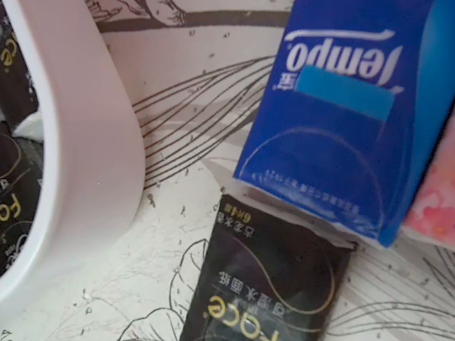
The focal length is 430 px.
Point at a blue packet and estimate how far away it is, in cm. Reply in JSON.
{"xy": [389, 16], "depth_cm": 11.6}
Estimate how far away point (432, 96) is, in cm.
11.4
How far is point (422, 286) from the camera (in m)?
0.14
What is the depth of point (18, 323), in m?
0.23
